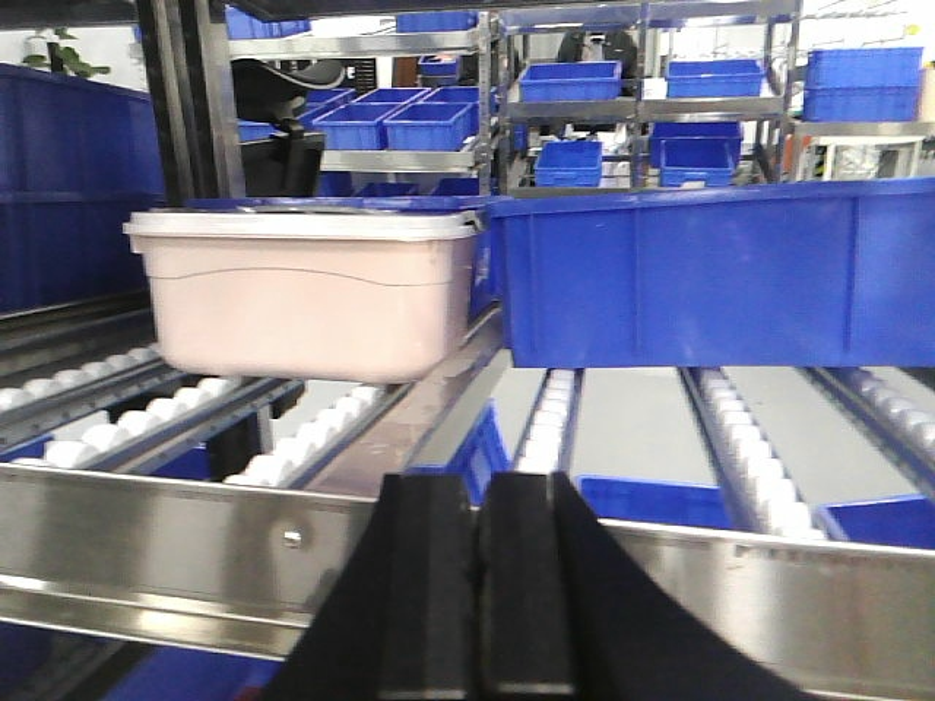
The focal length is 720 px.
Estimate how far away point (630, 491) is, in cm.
120.9
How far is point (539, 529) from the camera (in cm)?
10.2
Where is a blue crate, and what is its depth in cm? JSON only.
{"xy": [716, 269], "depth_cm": 66.8}
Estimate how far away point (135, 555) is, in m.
0.405
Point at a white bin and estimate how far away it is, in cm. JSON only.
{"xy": [308, 292], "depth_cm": 64.4}
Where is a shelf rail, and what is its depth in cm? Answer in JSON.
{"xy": [177, 548], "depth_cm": 39.7}
